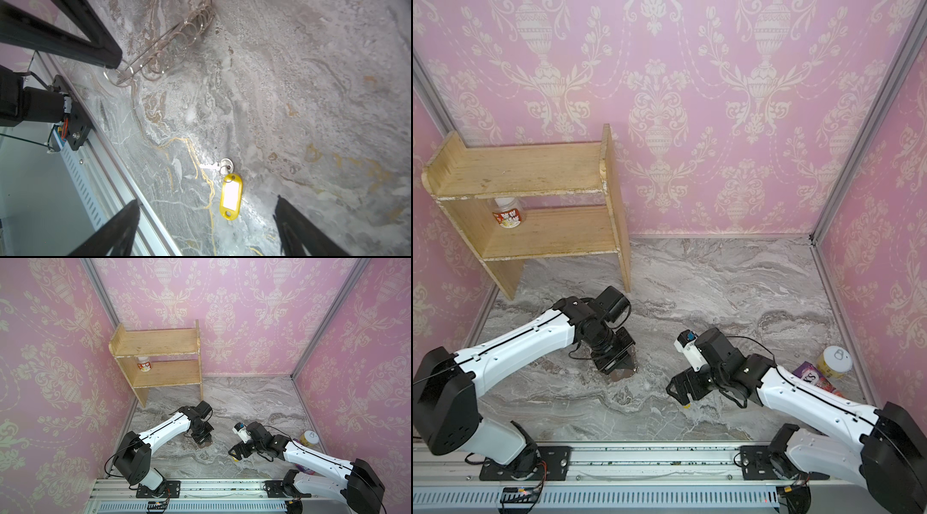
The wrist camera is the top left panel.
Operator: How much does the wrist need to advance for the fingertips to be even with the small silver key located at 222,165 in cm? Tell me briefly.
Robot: 7.1 centimetres along the approach axis.
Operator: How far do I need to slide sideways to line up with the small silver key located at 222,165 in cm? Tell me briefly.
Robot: 2.0 centimetres right or so.
